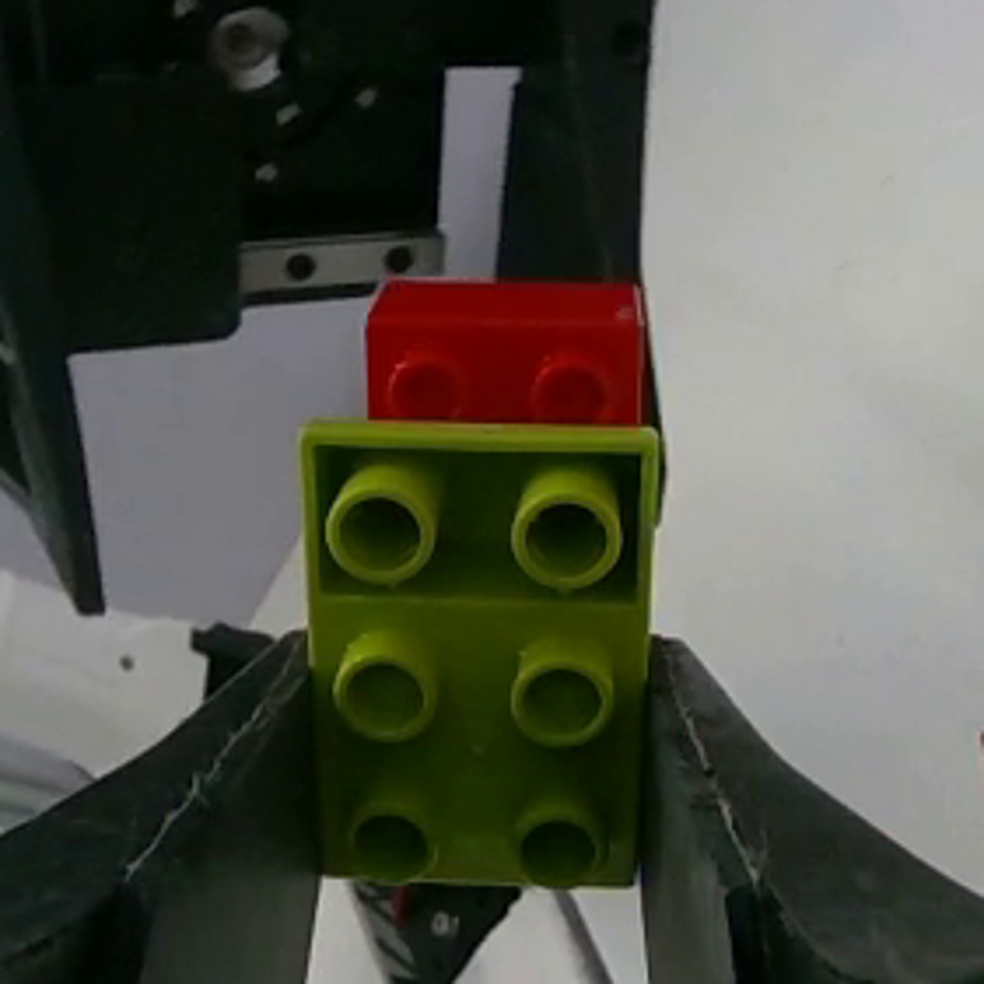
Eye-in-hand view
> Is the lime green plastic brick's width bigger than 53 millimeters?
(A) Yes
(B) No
(B) No
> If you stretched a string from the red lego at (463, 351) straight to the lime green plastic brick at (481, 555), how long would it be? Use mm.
20 millimeters
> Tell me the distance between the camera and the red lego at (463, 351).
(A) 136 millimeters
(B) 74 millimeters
(A) 136 millimeters
